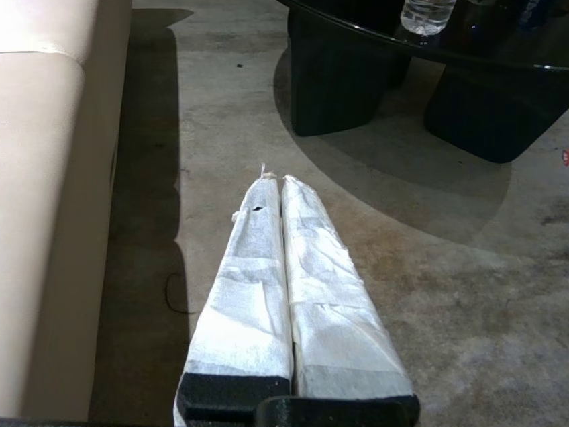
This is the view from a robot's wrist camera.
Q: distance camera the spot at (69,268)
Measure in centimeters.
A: About 40.6 cm
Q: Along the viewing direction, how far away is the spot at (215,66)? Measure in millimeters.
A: About 1314 mm
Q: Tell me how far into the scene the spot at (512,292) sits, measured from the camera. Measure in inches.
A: About 35.7 in
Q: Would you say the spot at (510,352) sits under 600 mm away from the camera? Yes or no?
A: No
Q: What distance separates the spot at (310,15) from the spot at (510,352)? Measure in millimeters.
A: About 680 mm
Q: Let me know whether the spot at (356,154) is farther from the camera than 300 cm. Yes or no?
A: No
